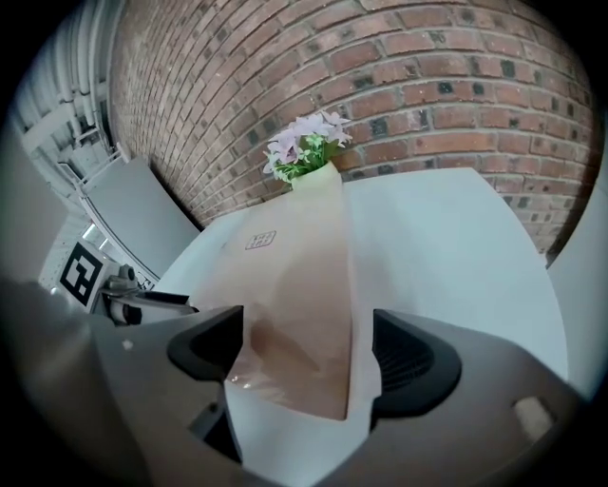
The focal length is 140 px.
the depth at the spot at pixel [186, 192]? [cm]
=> 80.5
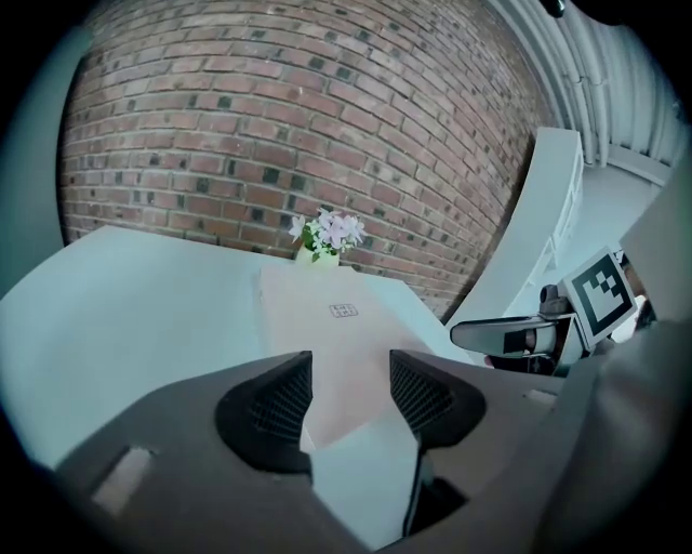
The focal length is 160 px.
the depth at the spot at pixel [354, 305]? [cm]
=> 29.6
